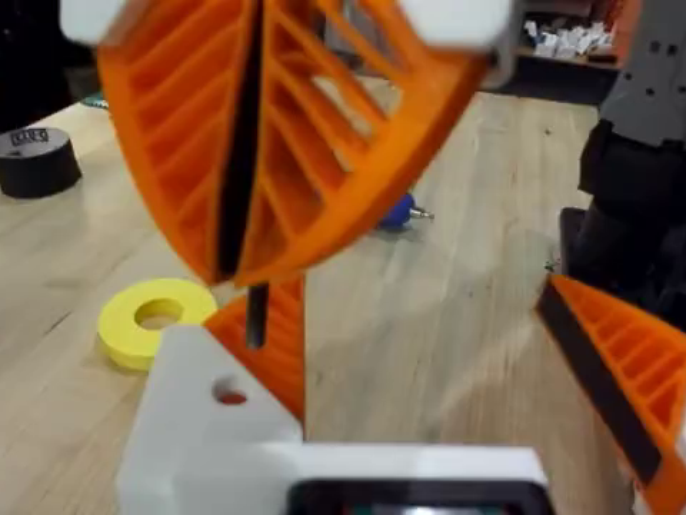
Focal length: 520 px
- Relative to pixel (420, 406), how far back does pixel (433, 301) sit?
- 9.4 centimetres
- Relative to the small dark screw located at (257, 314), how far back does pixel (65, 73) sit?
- 174.3 centimetres
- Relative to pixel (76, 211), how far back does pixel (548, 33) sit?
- 122.5 centimetres
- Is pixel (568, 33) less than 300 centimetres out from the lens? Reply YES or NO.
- YES
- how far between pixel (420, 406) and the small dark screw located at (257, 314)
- 26.5 centimetres
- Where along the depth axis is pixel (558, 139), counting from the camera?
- 77.4 centimetres
